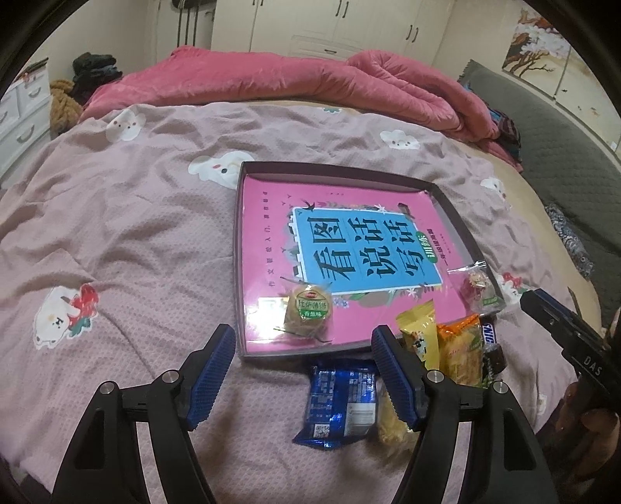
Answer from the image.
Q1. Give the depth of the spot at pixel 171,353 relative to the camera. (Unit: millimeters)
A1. ~142 millimeters

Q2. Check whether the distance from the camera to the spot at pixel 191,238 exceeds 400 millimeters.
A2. no

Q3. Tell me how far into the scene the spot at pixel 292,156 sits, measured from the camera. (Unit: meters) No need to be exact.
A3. ~0.33 meters

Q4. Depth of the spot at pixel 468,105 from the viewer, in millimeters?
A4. ~657 millimeters

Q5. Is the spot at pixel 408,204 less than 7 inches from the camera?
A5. no

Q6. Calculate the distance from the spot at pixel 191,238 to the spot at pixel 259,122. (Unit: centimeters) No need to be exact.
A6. ~27 centimeters

